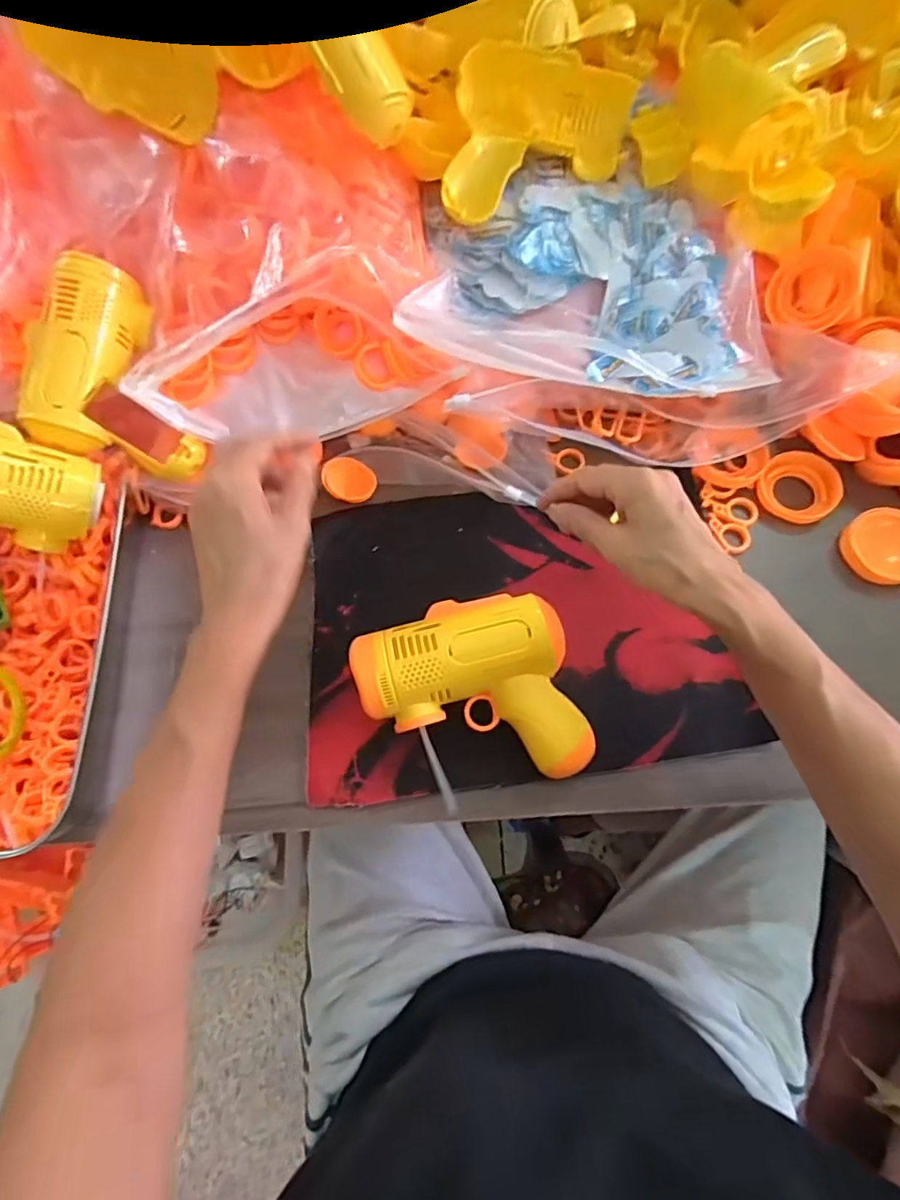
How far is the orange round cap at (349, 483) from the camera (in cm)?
47.1
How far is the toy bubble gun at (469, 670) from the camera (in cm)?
37.8
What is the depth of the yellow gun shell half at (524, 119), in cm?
40.6
